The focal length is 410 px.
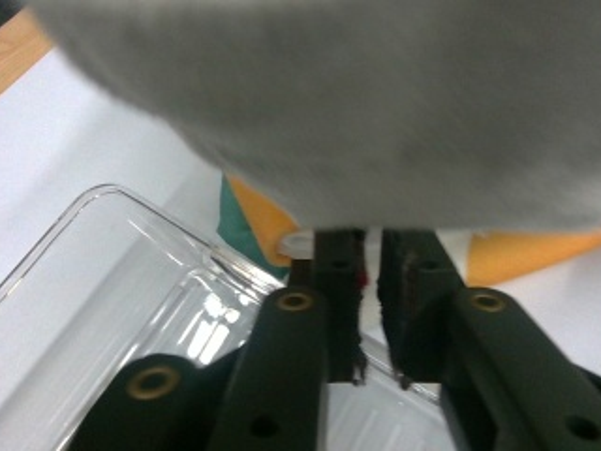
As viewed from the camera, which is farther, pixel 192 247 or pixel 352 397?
pixel 192 247

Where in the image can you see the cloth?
[419,104]

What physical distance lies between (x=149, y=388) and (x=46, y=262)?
18.4 cm

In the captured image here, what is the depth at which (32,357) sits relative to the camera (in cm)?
19.1

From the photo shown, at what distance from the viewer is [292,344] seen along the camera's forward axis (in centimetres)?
6.3

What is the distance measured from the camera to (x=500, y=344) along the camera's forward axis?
60 mm

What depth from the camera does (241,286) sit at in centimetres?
18.8

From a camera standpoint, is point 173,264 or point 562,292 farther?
point 173,264

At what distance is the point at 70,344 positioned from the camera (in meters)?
0.190

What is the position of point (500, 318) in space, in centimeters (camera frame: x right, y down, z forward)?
(3.4, 1.6, 6.6)

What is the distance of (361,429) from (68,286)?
0.494 feet

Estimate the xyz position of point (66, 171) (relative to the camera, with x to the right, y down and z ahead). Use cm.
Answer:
(-12.6, -2.9, 22.7)

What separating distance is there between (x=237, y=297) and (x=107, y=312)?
6.1 centimetres

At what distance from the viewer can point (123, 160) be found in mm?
225

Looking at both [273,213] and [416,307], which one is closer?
[416,307]

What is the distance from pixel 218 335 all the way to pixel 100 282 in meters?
0.066

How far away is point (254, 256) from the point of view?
180 mm

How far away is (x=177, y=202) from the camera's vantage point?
21.0 cm
